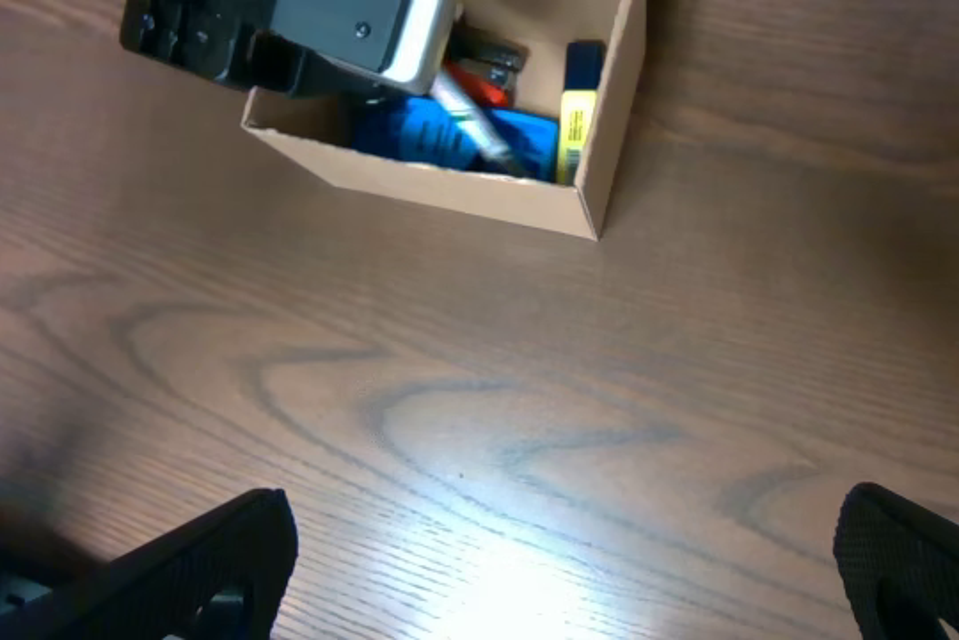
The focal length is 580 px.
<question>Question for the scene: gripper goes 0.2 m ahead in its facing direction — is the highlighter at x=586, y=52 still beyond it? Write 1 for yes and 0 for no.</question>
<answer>1</answer>
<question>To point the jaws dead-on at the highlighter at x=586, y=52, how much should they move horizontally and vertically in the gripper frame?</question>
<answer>Right: 15 mm, then up: 73 mm.</answer>
